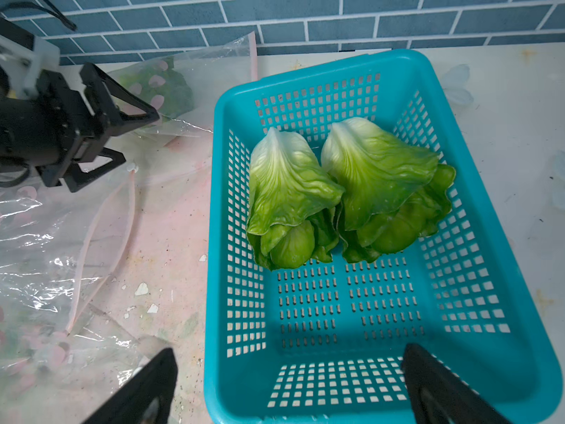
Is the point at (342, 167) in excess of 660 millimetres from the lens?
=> no
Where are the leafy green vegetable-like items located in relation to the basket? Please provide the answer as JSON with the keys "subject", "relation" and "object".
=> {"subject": "leafy green items", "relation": "in", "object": "basket"}
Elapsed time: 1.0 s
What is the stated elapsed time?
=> 1.0 s
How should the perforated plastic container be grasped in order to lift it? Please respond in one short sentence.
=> It should be grasped firmly by its rim and kept level so that its contents do not shift.
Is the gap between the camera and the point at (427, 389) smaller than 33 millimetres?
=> no
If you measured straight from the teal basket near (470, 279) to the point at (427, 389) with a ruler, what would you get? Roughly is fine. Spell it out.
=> one hundred ninety-three millimetres
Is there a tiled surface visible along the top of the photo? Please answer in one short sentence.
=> Yes, a tiled surface is visible along the top of the photo.
